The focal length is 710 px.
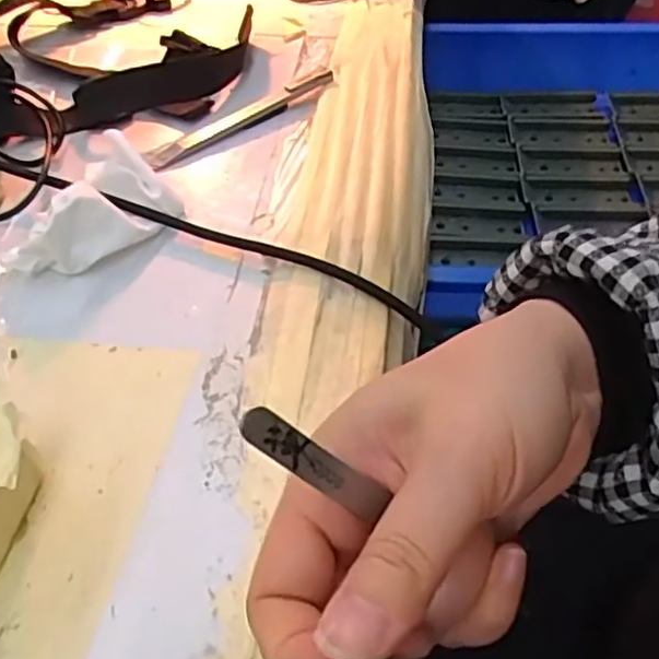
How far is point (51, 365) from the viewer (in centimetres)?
30.3

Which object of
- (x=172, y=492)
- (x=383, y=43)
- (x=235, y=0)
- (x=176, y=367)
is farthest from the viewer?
(x=235, y=0)

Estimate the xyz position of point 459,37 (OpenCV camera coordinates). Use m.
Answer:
(0.131, -0.293, 0.709)

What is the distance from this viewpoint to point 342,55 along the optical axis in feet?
1.54

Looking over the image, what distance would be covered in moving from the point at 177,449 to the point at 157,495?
0.064 ft

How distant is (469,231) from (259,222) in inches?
11.29

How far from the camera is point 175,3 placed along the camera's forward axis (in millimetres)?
537

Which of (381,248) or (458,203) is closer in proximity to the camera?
(381,248)

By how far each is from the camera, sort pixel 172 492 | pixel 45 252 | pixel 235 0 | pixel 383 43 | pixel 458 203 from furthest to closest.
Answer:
pixel 458 203 > pixel 235 0 > pixel 383 43 > pixel 45 252 > pixel 172 492

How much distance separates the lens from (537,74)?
2.395ft

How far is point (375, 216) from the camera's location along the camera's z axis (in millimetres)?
354

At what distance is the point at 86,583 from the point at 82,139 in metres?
0.27

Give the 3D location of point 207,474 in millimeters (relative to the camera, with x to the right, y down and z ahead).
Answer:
(-45, 53, 264)

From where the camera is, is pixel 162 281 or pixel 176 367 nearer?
pixel 176 367

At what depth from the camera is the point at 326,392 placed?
0.947ft

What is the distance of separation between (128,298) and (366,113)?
184 millimetres

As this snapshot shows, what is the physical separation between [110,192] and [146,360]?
106mm

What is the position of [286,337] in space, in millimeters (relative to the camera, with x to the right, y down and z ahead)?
(-18, 3, 307)

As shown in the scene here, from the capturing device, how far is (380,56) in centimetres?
46.8

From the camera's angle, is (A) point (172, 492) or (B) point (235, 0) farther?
(B) point (235, 0)

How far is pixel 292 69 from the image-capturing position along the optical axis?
0.47 metres

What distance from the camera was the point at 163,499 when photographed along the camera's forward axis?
10.15 inches

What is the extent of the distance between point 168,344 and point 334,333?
7.1 centimetres
